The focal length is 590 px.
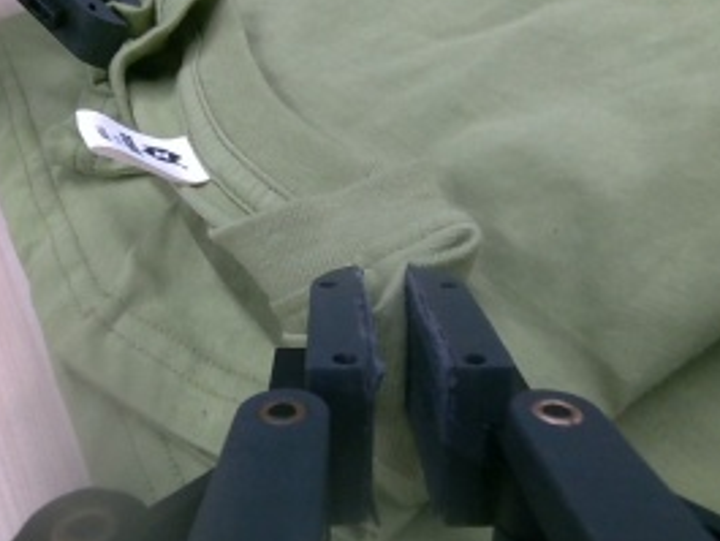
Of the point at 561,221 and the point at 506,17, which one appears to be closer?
the point at 561,221

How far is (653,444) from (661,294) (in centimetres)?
2.4

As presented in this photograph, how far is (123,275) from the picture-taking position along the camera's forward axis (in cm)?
15.6

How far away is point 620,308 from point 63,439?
0.413ft

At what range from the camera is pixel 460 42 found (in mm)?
186

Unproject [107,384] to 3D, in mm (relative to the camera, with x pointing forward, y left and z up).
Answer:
(131, 58, -26)

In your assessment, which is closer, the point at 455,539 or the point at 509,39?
the point at 455,539

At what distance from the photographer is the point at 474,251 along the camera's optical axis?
0.10 metres

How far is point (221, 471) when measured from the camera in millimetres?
59

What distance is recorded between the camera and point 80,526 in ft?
0.18

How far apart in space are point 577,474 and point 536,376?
0.125 feet

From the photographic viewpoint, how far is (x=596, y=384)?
0.10 m

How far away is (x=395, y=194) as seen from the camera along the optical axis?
13.0 cm

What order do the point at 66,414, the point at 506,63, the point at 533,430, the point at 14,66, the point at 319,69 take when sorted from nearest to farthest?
the point at 533,430 → the point at 66,414 → the point at 506,63 → the point at 319,69 → the point at 14,66

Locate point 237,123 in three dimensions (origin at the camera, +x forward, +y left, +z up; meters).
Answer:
(0.185, 0.039, 0.046)

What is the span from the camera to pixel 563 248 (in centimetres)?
10.8

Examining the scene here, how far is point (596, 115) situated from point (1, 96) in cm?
23.0

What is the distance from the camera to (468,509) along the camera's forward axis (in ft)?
0.26

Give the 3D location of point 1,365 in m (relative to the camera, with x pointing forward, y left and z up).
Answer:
(0.160, 0.101, -0.027)

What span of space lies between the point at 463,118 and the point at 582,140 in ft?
0.14

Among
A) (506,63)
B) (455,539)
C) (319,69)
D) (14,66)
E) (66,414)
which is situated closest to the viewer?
(455,539)

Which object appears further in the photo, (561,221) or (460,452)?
(561,221)

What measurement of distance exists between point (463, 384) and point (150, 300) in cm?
9.7
